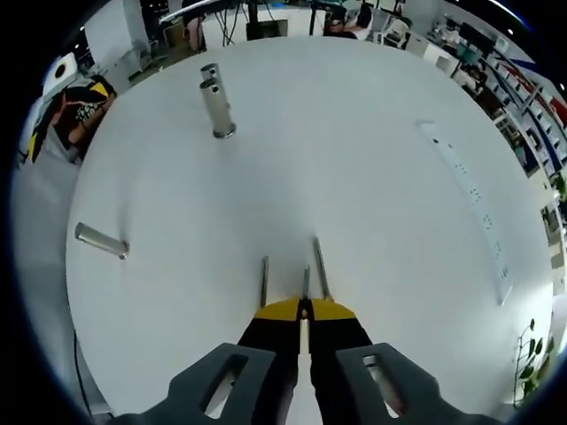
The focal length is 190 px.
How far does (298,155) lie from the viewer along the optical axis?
17.0cm

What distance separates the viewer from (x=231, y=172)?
6.30 inches

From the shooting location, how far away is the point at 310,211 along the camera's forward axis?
149mm

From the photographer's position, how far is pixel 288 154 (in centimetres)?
17.0

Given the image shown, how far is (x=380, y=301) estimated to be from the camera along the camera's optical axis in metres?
0.124

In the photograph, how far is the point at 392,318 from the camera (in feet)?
0.390

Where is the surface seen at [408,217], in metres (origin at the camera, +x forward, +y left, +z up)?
(0.152, -0.105, 0.000)

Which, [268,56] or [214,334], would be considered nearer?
[214,334]

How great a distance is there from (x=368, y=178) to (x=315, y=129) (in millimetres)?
77

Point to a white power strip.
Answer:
(469, 196)

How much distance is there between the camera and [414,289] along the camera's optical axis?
127 mm

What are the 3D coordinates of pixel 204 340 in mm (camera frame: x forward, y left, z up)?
(106, 68, -93)

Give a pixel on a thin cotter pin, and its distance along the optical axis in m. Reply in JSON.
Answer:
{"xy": [306, 282], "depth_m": 0.129}

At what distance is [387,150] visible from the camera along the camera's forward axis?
18.1 cm

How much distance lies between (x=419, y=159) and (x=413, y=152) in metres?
0.011

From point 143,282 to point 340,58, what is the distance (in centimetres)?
48.1

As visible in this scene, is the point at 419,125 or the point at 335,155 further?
the point at 419,125

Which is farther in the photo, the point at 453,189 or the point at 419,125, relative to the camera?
the point at 419,125

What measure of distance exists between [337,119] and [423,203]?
0.437ft
